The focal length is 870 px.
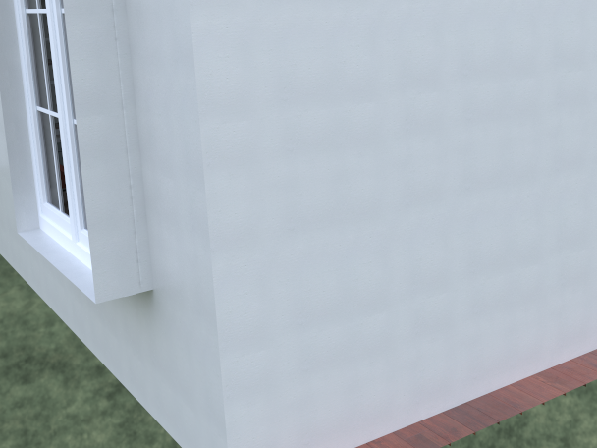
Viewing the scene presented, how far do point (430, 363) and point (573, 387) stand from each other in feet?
2.55

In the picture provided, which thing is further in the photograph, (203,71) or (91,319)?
(91,319)

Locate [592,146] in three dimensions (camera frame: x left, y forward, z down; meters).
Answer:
(-1.51, 4.37, -0.39)

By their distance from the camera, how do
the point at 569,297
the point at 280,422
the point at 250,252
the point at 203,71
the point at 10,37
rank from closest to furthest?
the point at 203,71, the point at 250,252, the point at 280,422, the point at 569,297, the point at 10,37

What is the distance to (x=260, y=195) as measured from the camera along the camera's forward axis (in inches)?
136

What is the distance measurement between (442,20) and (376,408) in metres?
1.75

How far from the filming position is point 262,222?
349 centimetres

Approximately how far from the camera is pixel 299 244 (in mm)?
3599

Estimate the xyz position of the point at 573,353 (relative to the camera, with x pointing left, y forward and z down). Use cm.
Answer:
(-145, 458, 68)

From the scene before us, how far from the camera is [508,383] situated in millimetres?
4371

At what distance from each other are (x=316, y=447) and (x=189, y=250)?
3.35 ft

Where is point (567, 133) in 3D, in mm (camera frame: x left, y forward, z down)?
(-1345, 4254, -448)

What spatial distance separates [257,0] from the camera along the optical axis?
3.28 m

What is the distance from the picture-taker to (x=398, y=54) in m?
3.65

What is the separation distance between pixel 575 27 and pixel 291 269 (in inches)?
74.6

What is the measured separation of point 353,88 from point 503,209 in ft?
3.47

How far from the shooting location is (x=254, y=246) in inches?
138

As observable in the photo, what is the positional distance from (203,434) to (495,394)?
1.43 m

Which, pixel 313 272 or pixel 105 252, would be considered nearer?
pixel 313 272

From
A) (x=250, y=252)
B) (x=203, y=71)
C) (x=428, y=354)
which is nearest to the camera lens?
(x=203, y=71)

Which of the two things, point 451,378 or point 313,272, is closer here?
point 313,272

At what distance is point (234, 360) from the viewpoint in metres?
3.55

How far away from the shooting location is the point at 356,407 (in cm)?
392
